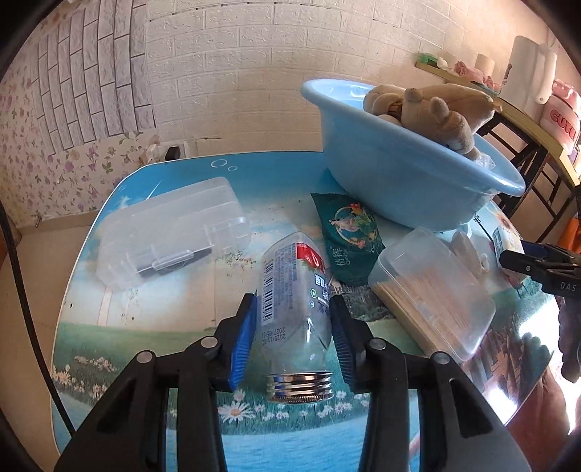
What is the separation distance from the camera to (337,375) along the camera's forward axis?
10.6cm

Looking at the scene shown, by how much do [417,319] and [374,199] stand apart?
0.338 feet

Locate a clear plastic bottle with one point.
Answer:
(291, 283)

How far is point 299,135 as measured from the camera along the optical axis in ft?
2.342

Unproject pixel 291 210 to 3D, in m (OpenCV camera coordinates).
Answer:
(-0.001, -0.028, 0.193)

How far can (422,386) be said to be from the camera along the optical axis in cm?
5.9

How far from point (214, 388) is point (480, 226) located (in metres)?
0.321

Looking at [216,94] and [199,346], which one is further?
[216,94]

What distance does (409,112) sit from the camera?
0.362ft

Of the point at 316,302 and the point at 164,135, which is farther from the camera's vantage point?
the point at 164,135

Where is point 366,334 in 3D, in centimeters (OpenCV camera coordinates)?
(3.0, 3.7, 8.0)

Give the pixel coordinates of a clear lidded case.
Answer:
[171,232]

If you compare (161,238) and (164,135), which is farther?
(164,135)

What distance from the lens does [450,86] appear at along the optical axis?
8.4 centimetres

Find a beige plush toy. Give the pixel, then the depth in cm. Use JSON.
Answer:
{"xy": [429, 105], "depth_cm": 9.3}

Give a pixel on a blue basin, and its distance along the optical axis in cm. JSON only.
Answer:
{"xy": [399, 189], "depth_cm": 14.9}

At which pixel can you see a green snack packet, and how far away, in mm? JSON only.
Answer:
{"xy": [349, 232], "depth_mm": 165}

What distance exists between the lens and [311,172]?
237 millimetres

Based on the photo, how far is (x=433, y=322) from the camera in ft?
0.325

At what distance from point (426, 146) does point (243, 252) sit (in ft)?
0.455

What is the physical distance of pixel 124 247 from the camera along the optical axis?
0.378 feet

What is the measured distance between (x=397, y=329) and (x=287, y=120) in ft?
2.341
